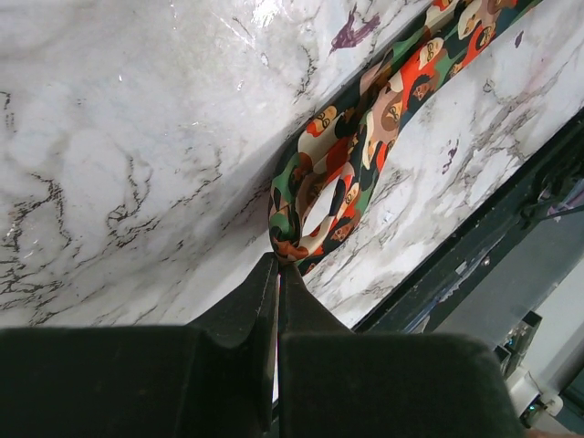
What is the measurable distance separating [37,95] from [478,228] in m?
0.360

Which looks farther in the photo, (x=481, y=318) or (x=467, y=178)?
(x=481, y=318)

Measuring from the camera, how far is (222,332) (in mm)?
72

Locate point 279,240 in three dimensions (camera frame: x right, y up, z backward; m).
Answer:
(-0.005, -0.006, -0.133)

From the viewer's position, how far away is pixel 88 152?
111 mm

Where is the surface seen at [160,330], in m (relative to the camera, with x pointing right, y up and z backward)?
(-0.013, -0.010, -0.034)

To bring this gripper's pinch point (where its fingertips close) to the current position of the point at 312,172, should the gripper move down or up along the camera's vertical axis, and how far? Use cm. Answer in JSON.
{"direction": "up", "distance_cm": 4.2}

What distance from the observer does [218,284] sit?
17.3 cm

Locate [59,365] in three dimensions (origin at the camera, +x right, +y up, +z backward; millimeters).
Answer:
(-21, -13, -32)

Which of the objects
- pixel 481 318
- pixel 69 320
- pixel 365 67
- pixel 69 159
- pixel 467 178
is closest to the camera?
pixel 69 159

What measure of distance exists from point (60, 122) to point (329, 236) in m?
0.098

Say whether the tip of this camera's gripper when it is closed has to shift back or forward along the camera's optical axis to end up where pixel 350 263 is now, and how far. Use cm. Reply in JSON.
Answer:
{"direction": "forward", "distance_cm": 8.7}

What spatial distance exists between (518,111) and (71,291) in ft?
1.038

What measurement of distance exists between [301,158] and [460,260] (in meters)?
0.272

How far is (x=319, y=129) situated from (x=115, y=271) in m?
0.101

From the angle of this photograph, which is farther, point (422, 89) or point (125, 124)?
point (422, 89)

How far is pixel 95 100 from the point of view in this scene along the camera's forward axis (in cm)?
10.5

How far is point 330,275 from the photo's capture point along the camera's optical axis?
229mm

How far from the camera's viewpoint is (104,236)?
0.416 feet

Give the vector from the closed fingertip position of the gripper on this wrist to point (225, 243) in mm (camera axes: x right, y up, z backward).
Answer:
(-25, 10, -14)

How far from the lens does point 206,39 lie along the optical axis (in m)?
0.115

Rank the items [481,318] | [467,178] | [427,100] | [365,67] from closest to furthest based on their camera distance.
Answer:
[365,67]
[427,100]
[467,178]
[481,318]

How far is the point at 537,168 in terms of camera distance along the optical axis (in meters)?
0.370

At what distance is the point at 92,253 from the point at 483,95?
0.798 ft

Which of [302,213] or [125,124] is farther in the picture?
[302,213]

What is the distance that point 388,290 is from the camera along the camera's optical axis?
0.293m

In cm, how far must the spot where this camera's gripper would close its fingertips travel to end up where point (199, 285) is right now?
4.3
